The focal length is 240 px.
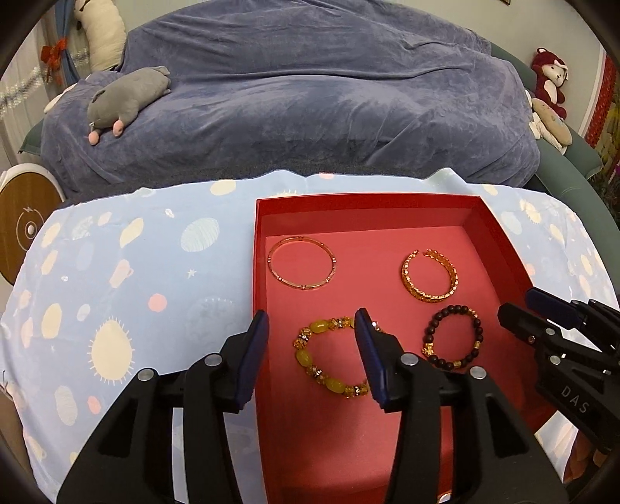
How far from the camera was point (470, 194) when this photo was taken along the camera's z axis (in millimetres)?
261

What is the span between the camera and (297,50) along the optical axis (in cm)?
74.2

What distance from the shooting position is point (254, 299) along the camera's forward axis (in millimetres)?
142

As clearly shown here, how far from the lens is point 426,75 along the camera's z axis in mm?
773

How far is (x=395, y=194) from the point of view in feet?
0.682

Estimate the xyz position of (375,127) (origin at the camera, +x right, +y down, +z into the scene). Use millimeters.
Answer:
(199, -378, 638)

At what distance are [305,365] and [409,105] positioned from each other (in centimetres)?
83.9

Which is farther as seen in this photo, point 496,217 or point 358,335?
point 496,217

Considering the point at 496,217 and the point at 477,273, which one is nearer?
the point at 477,273

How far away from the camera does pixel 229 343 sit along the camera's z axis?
8.9 cm

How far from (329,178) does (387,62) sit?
37.08 inches

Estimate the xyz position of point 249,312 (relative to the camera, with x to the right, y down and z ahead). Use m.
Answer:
(-0.049, 0.049, 0.186)

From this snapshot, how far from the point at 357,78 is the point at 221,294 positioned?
102.1 cm

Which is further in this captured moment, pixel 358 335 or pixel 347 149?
pixel 347 149

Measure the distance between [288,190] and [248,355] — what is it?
0.219 meters

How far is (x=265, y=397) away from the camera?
130mm

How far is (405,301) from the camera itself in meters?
0.194

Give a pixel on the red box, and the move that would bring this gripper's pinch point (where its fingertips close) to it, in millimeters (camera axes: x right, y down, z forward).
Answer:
(500, 232), offset (196, -55, 58)
